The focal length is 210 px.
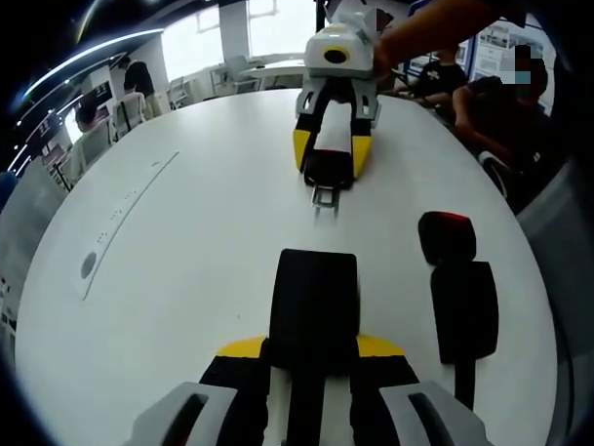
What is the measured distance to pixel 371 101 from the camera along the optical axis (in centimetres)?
19.7

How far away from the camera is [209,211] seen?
20.5cm

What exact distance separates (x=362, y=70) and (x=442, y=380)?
0.972 ft

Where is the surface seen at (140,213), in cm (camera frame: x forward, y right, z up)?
(21.8, -20.8, 1.7)

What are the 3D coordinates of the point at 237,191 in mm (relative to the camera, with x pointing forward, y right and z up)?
(222, -66, 35)

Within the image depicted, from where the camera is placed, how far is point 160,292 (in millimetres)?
145

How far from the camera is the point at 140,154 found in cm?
36.1

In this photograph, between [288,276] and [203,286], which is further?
[203,286]

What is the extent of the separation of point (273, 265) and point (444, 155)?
32.7 cm

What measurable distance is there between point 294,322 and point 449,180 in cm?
27.2

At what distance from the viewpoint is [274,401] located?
91 millimetres

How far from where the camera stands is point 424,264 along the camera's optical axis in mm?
147

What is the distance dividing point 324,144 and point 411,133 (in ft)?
0.622

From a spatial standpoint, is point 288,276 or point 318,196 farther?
point 318,196

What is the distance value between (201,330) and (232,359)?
0.221 feet

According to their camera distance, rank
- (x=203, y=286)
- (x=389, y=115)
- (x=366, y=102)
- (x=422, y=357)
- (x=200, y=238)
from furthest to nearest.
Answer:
(x=389, y=115) > (x=366, y=102) > (x=200, y=238) > (x=203, y=286) > (x=422, y=357)

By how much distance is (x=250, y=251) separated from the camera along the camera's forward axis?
0.552 feet

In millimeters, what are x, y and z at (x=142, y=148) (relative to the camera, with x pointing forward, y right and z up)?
(388, -387, 193)

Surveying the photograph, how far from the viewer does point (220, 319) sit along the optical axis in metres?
0.130

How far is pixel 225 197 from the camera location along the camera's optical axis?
0.217 m

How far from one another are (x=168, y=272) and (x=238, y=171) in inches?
5.87

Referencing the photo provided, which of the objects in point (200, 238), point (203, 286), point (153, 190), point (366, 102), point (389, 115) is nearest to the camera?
point (203, 286)

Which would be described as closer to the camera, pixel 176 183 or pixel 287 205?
pixel 287 205
